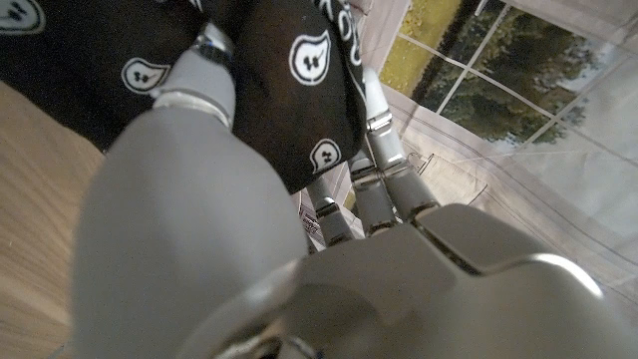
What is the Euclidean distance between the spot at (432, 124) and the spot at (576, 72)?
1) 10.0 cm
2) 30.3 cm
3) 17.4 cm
3) 17.4 cm
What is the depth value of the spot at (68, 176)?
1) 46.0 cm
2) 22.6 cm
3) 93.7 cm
2) 22.6 cm
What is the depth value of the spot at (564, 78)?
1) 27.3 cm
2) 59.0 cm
1) 27.3 cm
